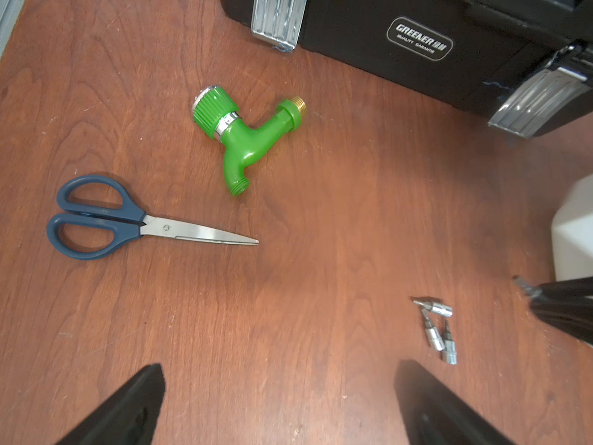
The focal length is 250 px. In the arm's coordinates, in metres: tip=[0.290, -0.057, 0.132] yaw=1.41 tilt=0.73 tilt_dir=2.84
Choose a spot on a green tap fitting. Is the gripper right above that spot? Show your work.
Green tap fitting: at (214, 110)
Going straight down, the gripper lands at: (264, 331)
Error right in the picture ≈ -0.047 m
Error up in the picture ≈ 0.170 m
Picture right, in the arm's axes = (cos(yaw), sin(yaw)) = (cos(1.41), sin(1.41)) = (0.160, 0.987)
Picture up, in the arm's axes = (-sin(yaw), cos(yaw)) = (-0.987, 0.160)
Move = error right × picture right + error up × picture up = -0.047 × (0.160, 0.987) + 0.170 × (-0.987, 0.160) = (-0.175, -0.019) m
Goal = tip + move = (0.290, -0.057) + (-0.175, -0.019) = (0.115, -0.076) m
Length of the move = √((-0.175)² + (-0.019)²) = 0.176 m
Lined up (within 0.02 m)? 0.176 ≥ 0.02, so no
